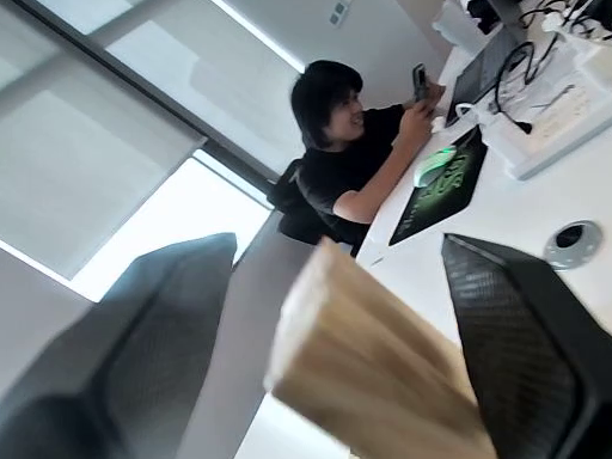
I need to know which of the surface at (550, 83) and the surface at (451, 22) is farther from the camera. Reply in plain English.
The surface at (451, 22), it's more distant.
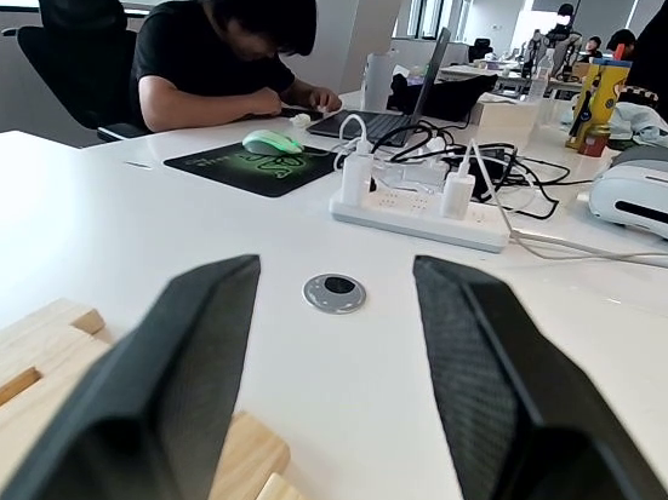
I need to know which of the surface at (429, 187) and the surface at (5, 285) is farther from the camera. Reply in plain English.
The surface at (429, 187), it's more distant.
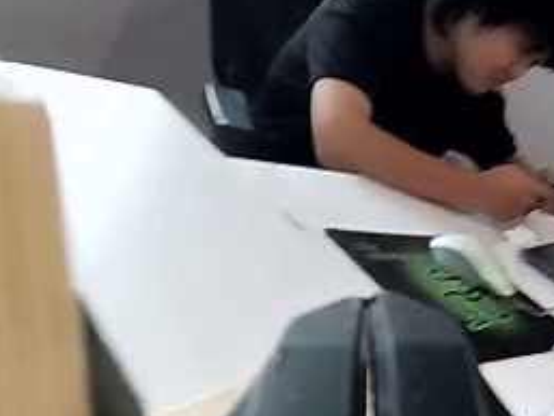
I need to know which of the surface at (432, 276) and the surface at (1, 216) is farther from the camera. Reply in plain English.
The surface at (432, 276), it's more distant.
